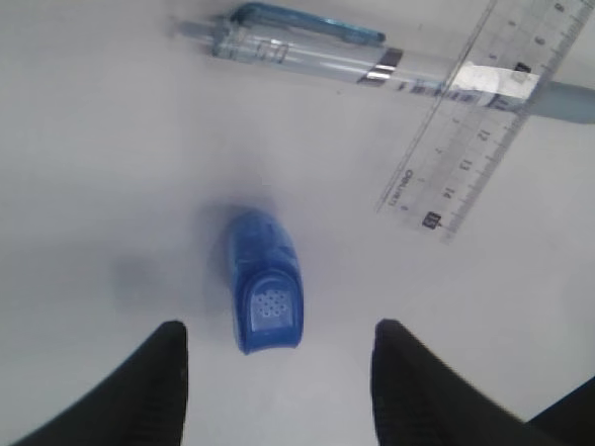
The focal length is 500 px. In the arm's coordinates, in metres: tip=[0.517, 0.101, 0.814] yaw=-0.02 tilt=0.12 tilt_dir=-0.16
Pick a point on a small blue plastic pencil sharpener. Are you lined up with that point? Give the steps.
Small blue plastic pencil sharpener: at (263, 293)
Where the gripper would land: (274, 322)
Error right in the image ≈ -0.003 m
Error up in the image ≈ 0.010 m
Image right, in the arm's axes = (cos(yaw), sin(yaw)) = (cos(-0.02), sin(-0.02)) = (1.000, -0.020)
Image up, in the arm's axes = (-sin(yaw), cos(yaw)) = (0.020, 1.000)
Move = error right * image right + error up * image up = -0.003 * (1.000, -0.020) + 0.010 * (0.020, 1.000) = (-0.003, 0.010) m
New position = tip + move = (0.517, 0.101) + (-0.003, 0.010) = (0.514, 0.111) m
Length of the move = sqrt((-0.003)^2 + 0.010^2) = 0.010 m
Lined up (within 0.02 m)? 0.010 < 0.02, so yes
